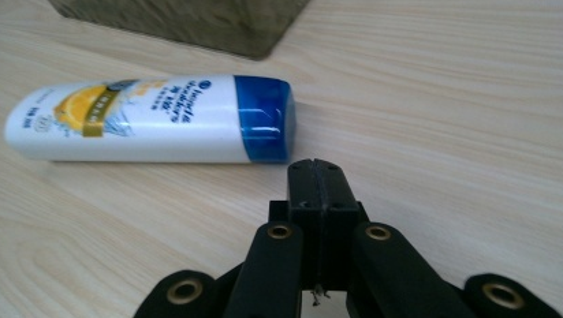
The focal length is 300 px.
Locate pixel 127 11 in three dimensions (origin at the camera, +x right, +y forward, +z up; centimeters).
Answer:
(-12.7, 24.5, 12.2)

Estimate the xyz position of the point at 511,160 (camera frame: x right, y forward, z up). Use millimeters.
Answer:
(113, 145, -1)

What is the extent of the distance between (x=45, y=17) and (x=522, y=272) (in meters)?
0.446

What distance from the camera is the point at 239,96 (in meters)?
0.151

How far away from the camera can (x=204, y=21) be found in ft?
0.686

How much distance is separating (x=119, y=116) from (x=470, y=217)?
182 mm

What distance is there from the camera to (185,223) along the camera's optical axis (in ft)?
0.515

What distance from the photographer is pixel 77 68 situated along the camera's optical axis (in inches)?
9.98

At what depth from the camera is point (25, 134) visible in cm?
16.9

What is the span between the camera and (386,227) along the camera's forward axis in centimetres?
7.2

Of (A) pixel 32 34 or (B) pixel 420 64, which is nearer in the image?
(B) pixel 420 64

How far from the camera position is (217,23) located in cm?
20.5

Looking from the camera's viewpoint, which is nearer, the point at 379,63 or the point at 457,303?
the point at 457,303

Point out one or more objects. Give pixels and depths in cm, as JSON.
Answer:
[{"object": "bottle", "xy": [140, 119], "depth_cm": 15.6}]

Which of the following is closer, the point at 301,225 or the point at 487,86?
the point at 301,225

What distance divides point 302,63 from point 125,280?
16.9 cm

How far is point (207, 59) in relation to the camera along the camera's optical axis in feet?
0.752

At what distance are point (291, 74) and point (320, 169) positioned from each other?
127mm
